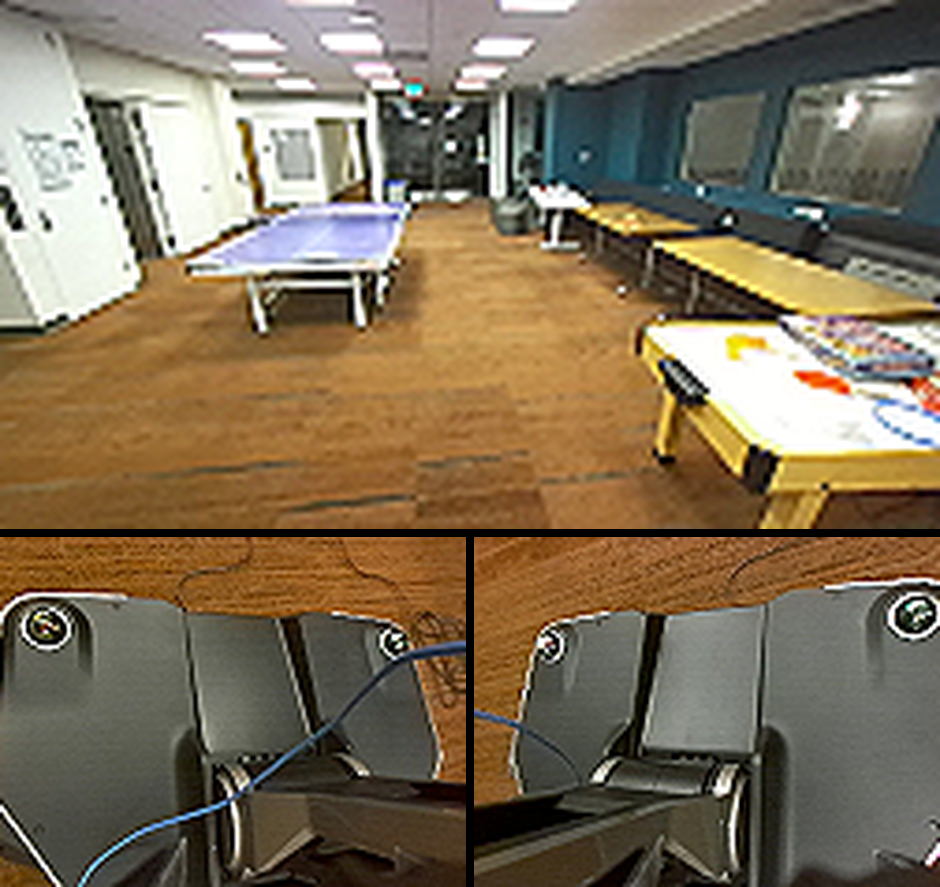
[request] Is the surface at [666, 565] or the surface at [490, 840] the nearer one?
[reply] the surface at [490, 840]
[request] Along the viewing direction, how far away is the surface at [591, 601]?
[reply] about 0.866 m
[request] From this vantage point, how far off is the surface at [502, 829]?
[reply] about 0.234 m
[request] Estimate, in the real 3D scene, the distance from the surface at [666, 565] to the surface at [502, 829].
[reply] about 0.740 m
